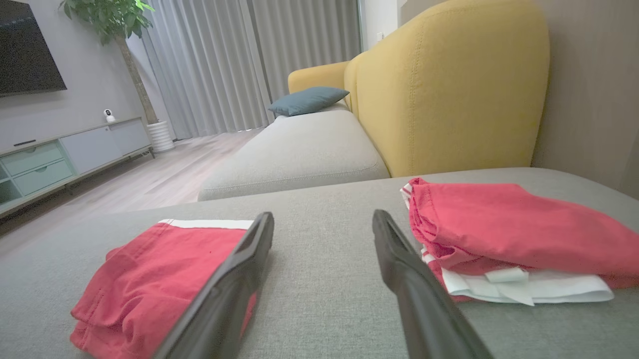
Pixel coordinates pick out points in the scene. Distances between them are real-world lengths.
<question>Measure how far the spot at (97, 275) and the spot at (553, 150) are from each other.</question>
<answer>around 31.4 inches</answer>
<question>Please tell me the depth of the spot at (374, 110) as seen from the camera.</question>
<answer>around 34.4 inches</answer>
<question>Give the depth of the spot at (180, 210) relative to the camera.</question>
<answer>around 18.8 inches</answer>
